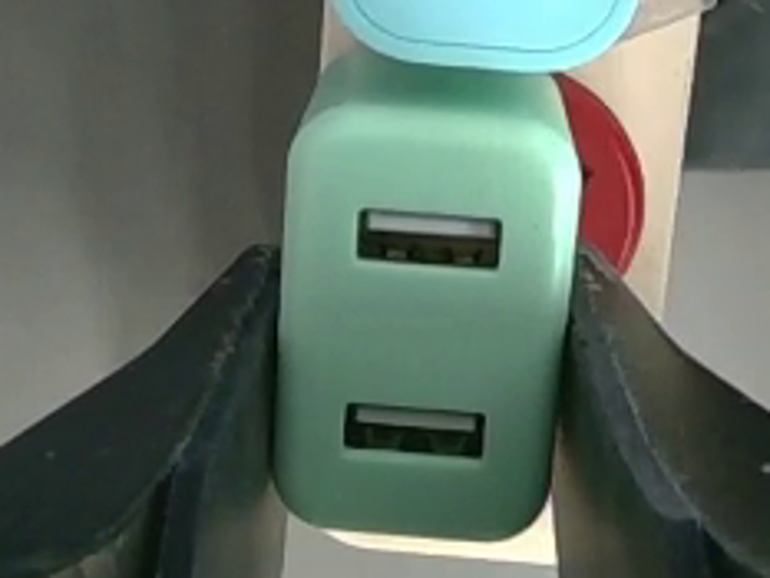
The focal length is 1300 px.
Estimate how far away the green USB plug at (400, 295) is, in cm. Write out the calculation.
True size ≈ 2.6 cm
Edge pixels: (283, 284), (566, 311)
Size in the image = √((566 − 283)² + (311 − 284)²) = 284 px
Depth = focal length × true size / size in the image = 1300 × 2.6 / 284 = 11.9 cm
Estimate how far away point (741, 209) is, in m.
0.256
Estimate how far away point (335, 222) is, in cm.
11.8
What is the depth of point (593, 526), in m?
0.107
